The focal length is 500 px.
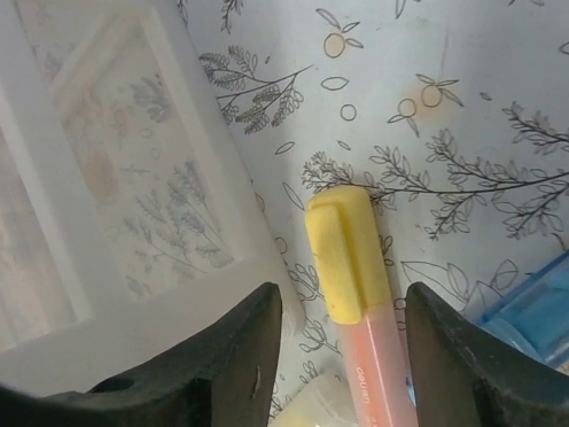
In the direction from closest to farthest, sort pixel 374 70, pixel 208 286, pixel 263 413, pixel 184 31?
1. pixel 263 413
2. pixel 374 70
3. pixel 208 286
4. pixel 184 31

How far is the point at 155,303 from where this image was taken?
0.167 m

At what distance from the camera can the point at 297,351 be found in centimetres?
21.3

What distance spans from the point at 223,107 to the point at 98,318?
0.327 feet

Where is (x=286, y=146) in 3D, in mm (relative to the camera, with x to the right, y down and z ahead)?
(1, -26, 193)

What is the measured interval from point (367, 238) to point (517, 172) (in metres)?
0.052

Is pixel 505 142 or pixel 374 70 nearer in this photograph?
pixel 505 142

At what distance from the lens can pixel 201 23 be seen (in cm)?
21.0

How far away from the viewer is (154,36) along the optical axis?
0.215m

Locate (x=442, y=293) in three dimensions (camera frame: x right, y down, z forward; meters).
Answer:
(0.052, 0.026, 0.159)

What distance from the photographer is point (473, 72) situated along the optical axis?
0.452 ft

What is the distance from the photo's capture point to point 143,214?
0.859 feet

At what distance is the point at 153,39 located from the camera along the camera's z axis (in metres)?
0.216

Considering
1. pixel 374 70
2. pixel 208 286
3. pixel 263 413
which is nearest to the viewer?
pixel 263 413

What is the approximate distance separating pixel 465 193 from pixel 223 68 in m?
0.113

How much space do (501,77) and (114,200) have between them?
201 millimetres

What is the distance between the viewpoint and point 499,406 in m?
0.056

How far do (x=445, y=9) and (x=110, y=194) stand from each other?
0.191m

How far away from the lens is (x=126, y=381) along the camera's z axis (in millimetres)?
79

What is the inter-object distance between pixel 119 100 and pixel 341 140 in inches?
4.82

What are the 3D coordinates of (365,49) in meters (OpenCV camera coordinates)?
(0.026, -0.053, 0.160)

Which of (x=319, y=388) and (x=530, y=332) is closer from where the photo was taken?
(x=530, y=332)

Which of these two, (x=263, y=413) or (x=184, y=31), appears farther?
(x=184, y=31)
